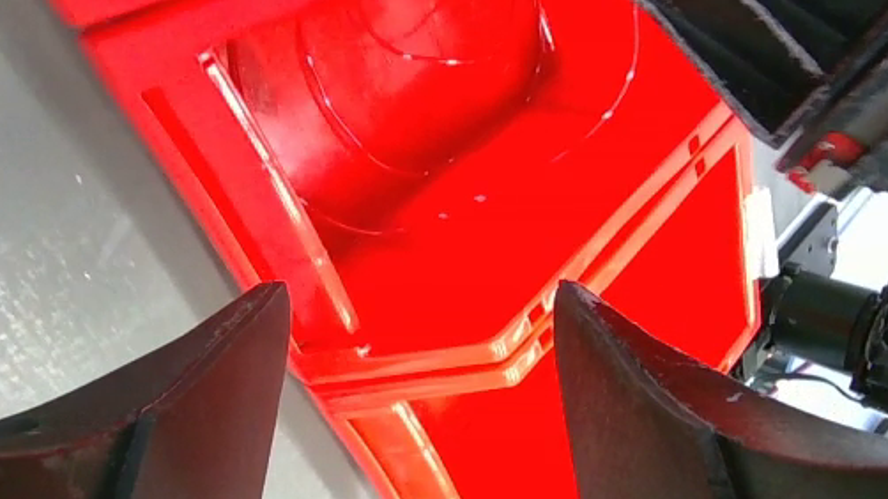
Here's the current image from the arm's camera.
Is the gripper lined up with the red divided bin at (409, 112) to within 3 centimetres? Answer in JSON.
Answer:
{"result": false}
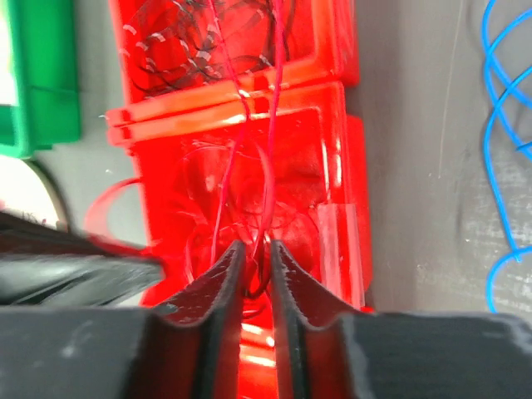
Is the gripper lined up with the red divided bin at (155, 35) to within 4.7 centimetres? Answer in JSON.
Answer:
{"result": false}
